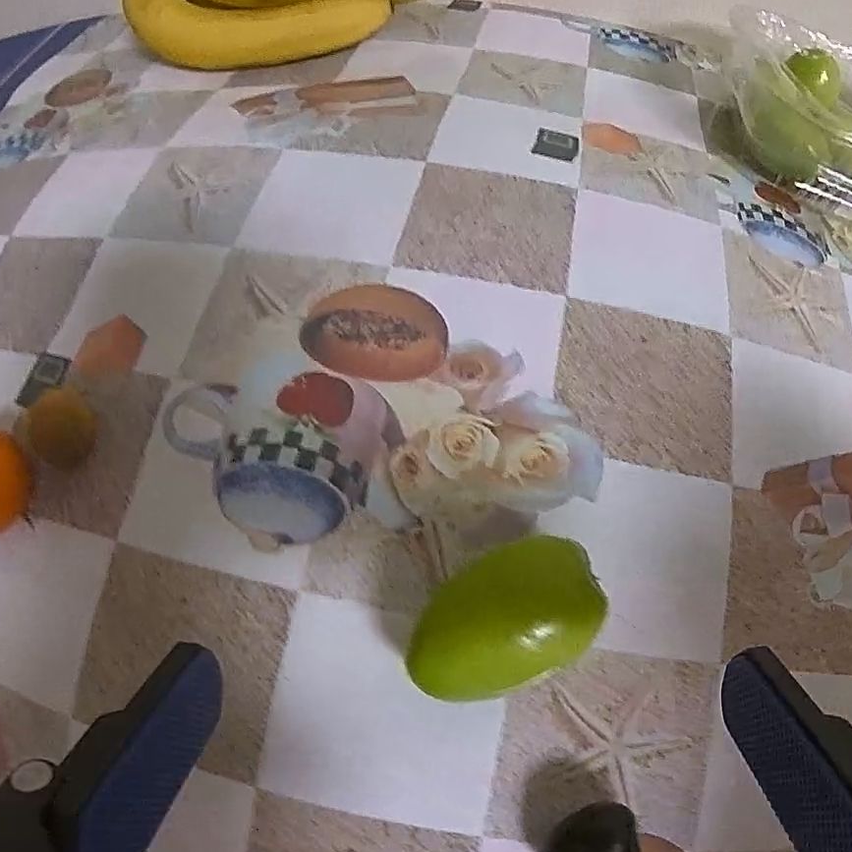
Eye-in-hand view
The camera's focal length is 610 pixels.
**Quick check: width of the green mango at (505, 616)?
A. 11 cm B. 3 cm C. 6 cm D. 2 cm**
B

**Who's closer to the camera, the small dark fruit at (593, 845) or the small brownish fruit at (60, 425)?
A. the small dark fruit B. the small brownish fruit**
A

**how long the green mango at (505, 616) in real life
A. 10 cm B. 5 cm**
B

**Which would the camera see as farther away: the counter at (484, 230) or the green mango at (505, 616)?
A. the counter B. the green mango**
A

